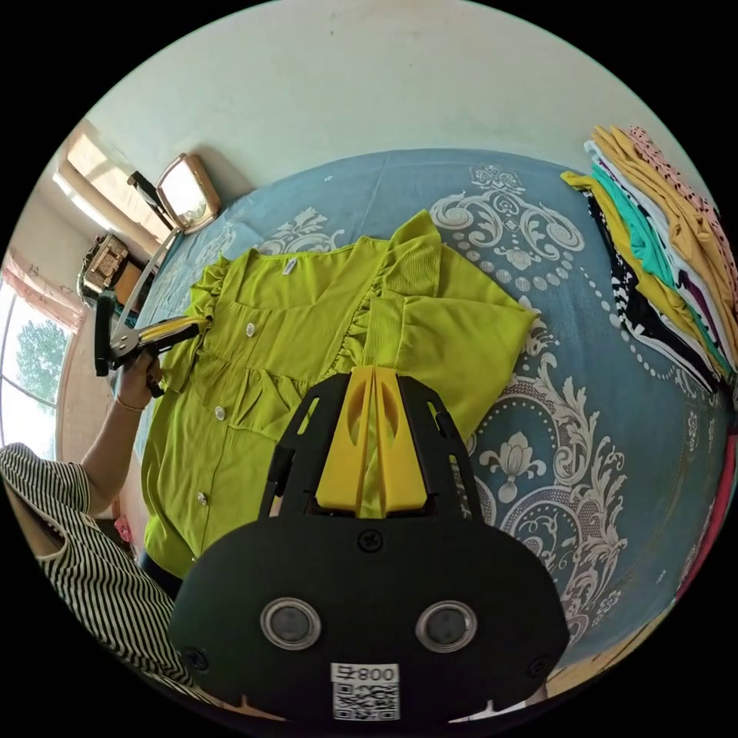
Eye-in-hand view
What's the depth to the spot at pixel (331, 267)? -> The spot at pixel (331, 267) sits about 38.8 centimeters away.
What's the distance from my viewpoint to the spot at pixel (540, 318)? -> Somewhere near 24.2 centimeters.
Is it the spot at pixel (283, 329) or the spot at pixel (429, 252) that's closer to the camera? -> The spot at pixel (429, 252), by the look of it.
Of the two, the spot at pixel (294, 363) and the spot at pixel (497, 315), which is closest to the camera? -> The spot at pixel (497, 315) is nearer.
